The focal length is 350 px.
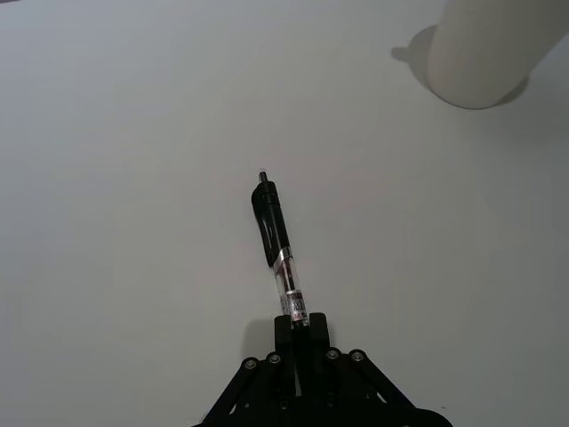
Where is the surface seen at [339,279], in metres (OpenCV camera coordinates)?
(0.029, 0.039, 0.190)

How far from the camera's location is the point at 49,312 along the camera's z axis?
0.575 feet

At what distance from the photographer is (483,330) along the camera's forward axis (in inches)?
7.20

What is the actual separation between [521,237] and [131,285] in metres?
0.224

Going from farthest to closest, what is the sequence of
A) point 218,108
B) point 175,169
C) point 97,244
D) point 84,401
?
point 218,108
point 175,169
point 97,244
point 84,401

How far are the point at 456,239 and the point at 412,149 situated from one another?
2.57 inches

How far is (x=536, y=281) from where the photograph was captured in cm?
19.6

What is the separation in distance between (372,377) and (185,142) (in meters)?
0.169

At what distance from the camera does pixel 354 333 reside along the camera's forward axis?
0.586ft

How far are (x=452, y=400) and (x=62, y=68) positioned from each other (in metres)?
0.311

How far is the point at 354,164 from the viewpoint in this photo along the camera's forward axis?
223 mm

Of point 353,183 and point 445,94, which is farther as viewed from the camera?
point 445,94

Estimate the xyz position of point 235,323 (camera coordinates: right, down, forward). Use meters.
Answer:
(-0.026, 0.059, 0.179)

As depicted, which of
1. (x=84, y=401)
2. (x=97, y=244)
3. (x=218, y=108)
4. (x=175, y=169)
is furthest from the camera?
(x=218, y=108)

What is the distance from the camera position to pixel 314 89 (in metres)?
0.247

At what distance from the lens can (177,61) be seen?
250 millimetres

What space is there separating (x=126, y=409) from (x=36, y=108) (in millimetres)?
191

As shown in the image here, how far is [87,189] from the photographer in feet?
0.670

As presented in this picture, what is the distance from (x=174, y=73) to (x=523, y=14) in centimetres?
21.3

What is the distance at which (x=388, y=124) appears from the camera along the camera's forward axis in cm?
23.8

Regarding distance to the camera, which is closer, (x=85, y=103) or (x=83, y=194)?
(x=83, y=194)

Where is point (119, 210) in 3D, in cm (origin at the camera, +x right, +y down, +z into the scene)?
(-9.6, 0.1, 20.0)

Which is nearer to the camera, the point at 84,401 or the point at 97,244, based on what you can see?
the point at 84,401
